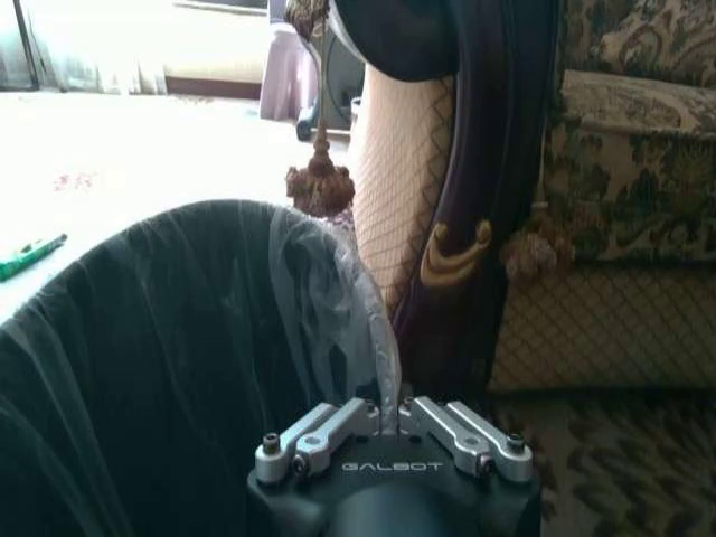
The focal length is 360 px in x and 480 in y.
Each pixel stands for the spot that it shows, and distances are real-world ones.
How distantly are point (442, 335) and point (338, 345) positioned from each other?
1.341 feet

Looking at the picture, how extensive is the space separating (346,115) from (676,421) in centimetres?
185.3

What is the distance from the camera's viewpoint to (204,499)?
24.0cm

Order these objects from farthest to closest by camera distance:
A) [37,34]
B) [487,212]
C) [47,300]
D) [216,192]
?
[37,34], [216,192], [487,212], [47,300]

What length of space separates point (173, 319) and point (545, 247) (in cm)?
45.5

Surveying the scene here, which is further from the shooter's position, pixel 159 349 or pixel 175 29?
pixel 175 29

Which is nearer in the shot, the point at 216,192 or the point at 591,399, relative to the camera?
the point at 591,399

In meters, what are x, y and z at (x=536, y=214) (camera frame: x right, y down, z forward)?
(0.250, -0.067, 0.521)

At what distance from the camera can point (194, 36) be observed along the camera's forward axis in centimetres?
268.3

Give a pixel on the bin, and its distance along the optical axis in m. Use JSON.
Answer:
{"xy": [190, 369], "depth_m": 0.235}

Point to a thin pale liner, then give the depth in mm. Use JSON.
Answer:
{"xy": [336, 298], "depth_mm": 215}

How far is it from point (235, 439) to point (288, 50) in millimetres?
2373

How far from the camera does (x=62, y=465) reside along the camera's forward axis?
19.2 cm

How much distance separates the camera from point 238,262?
0.783ft

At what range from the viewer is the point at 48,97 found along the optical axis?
2305mm

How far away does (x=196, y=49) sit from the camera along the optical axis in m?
2.711

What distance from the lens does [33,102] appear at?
7.143 ft

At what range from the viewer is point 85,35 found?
8.137ft

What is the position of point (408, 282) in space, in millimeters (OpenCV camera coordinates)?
(75, 7, 580)
